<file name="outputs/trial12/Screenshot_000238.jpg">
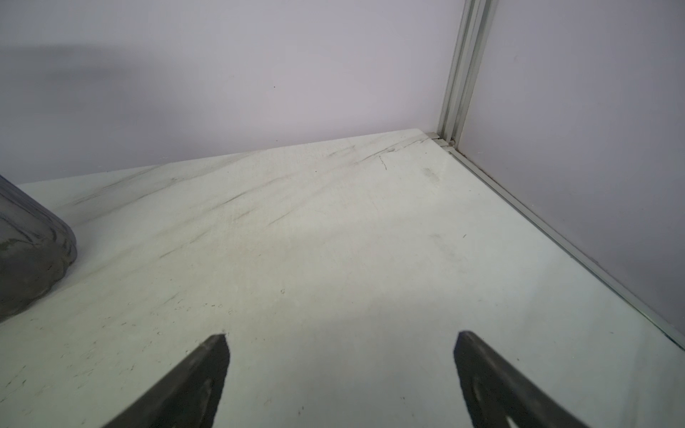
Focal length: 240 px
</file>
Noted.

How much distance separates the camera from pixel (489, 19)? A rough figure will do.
~0.34 metres

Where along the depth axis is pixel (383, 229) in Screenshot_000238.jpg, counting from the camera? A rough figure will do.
~0.25 metres

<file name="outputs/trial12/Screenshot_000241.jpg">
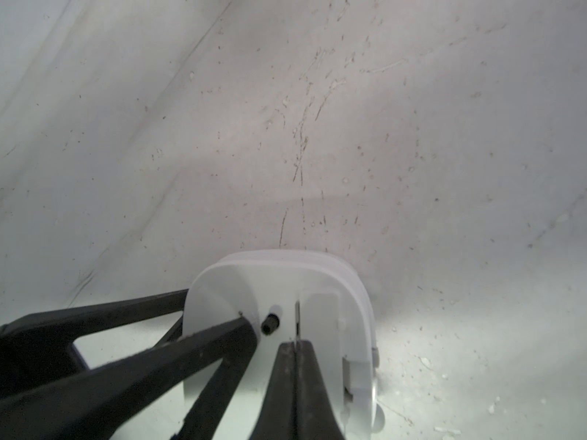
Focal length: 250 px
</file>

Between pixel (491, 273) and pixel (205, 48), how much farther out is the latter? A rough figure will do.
~0.04 metres

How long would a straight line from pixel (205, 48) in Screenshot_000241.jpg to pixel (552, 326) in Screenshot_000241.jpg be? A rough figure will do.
~0.24 metres

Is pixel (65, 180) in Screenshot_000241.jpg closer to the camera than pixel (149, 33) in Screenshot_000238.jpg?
yep

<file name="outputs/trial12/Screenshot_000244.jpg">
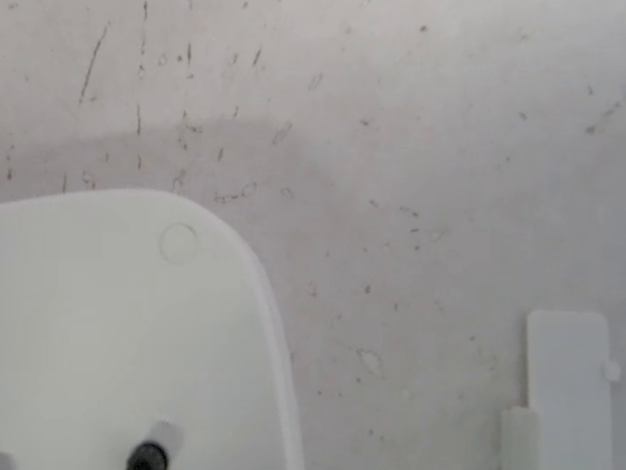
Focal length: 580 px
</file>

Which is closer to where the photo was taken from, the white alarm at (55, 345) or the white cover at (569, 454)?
the white alarm

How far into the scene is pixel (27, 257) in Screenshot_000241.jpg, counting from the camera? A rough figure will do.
~0.21 metres

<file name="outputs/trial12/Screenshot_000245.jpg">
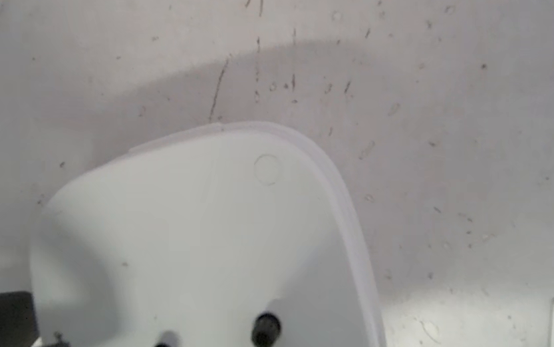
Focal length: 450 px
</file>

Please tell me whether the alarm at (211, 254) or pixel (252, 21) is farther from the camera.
pixel (252, 21)

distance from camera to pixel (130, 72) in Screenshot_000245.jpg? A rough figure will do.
~0.16 metres

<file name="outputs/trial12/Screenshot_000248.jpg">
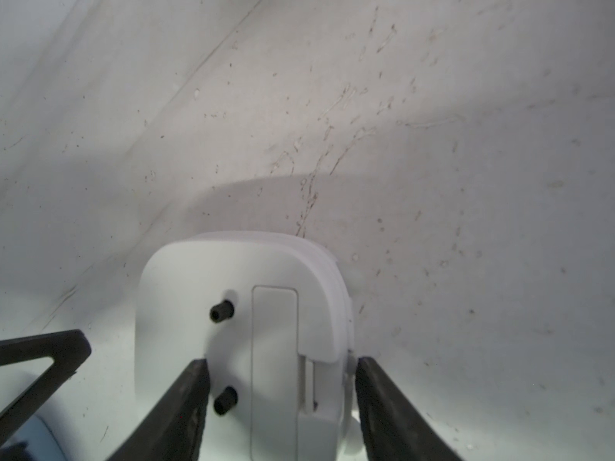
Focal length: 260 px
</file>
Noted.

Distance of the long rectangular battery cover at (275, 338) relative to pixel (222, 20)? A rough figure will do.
~0.16 metres

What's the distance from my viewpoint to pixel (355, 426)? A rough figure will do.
~0.11 metres

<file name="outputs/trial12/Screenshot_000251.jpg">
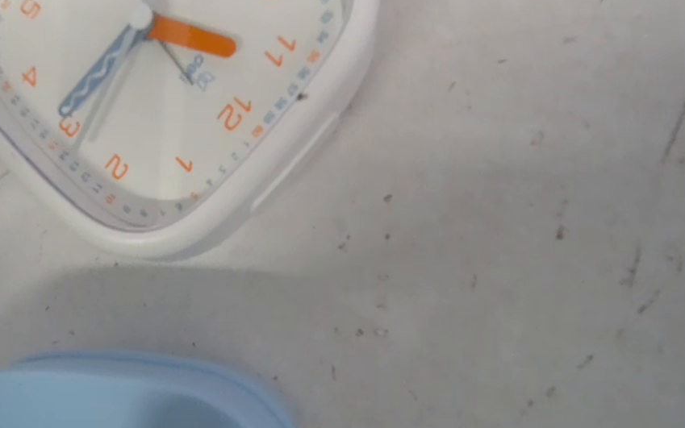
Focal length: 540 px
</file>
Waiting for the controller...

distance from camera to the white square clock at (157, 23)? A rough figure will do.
~0.12 metres

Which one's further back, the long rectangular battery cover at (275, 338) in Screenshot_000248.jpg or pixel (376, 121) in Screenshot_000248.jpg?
pixel (376, 121) in Screenshot_000248.jpg

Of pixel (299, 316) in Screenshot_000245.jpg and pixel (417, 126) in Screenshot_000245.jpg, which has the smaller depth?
pixel (299, 316) in Screenshot_000245.jpg

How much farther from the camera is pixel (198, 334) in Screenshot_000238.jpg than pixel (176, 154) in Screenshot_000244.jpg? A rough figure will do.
0.03 metres

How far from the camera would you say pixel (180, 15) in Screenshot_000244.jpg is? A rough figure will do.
~0.15 metres

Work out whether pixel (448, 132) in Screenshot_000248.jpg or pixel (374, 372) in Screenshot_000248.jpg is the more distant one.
pixel (448, 132) in Screenshot_000248.jpg

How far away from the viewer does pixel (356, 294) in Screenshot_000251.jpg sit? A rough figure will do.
~0.15 metres

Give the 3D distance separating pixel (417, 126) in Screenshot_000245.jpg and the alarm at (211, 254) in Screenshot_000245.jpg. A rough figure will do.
~0.07 metres

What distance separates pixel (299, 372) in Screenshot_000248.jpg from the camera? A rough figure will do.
~0.09 metres

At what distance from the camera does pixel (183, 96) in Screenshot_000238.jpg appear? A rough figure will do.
~0.34 metres

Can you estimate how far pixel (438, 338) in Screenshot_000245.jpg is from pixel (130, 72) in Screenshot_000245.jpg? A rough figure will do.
~0.13 metres

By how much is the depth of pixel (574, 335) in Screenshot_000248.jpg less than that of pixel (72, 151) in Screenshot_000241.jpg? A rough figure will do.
0.10 metres

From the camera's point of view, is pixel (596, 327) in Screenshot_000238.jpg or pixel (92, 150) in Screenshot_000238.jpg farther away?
pixel (92, 150) in Screenshot_000238.jpg

